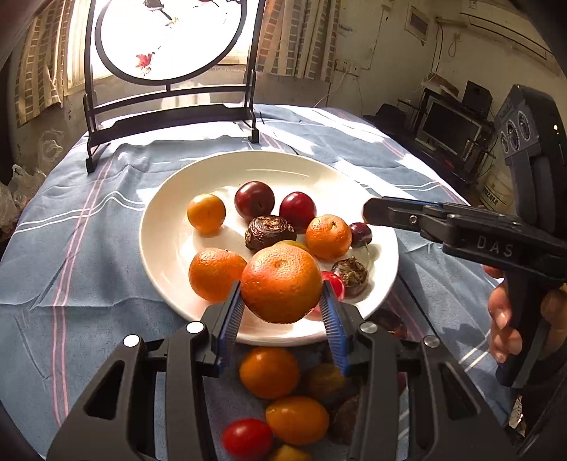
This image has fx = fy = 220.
Distance between the monitor located at [447, 128] and the black stand located at [170, 114] please
161.4 centimetres
From the camera's point of view, how much farther is the white plate located at [167, 227] than the surface at [351, 407]?
9.2 centimetres
Of the black stand located at [170, 114] and the monitor located at [447, 128], is the latter farther from the camera?
yes
